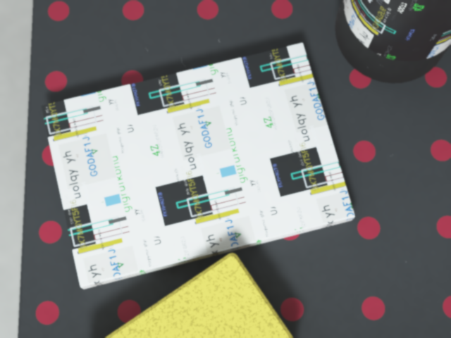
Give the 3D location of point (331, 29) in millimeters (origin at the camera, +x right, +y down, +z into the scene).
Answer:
(71, -94, 549)

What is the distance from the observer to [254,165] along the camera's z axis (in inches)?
20.19

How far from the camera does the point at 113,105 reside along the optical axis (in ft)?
1.711

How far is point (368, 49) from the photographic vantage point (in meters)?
0.505

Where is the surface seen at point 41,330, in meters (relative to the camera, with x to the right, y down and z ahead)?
(-0.112, 0.099, 0.500)

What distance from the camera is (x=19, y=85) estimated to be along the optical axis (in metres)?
1.354

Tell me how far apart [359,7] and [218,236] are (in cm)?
16.0

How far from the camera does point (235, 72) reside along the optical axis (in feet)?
1.730

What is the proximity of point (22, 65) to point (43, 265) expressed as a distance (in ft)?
2.993

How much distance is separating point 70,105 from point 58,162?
0.125 ft

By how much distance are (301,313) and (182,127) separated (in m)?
0.138

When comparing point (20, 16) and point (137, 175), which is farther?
point (20, 16)

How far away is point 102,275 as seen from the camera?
49.6 cm

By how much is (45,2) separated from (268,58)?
15.7 cm

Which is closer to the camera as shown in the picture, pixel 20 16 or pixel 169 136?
pixel 169 136

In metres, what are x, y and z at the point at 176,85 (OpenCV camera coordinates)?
(-0.031, -0.054, 0.525)

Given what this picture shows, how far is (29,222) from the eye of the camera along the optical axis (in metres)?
0.516

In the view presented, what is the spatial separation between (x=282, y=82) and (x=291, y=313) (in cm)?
14.7

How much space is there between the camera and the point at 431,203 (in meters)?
0.521

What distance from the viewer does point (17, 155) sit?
132.5 cm
